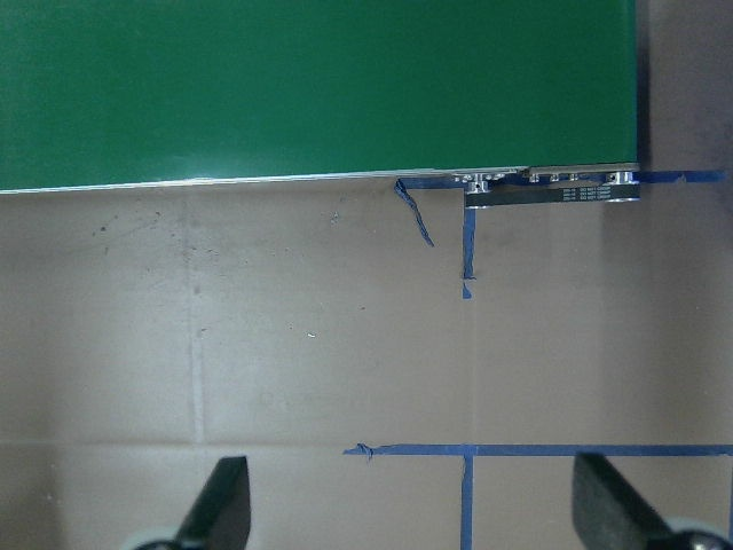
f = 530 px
Operator: Between the spot at pixel (99,25) and the spot at pixel (217,155), what's the distance? [inches]
Robot: 5.3in
Operator: What distance separates the spot at pixel (477,316) from the camera? [inches]
Robot: 18.5in
Operator: Order the spot at pixel (370,140) and the spot at pixel (79,399) by distance to the camera: which is closest?
Robot: The spot at pixel (370,140)
